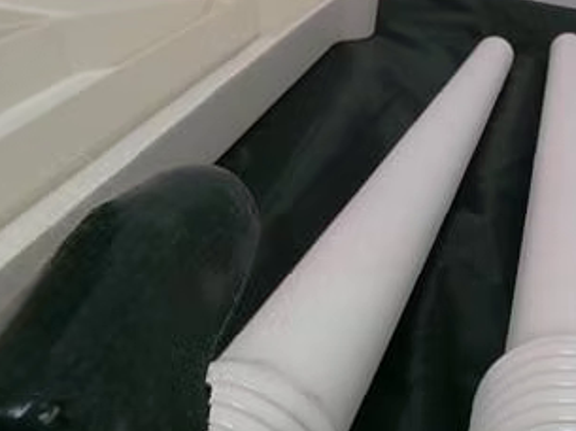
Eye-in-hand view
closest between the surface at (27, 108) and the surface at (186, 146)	The surface at (186, 146).
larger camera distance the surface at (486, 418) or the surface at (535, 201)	The surface at (535, 201).
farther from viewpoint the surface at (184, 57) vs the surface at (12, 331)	The surface at (184, 57).
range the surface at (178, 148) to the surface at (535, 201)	13.1 centimetres.
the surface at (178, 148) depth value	29.1 centimetres.
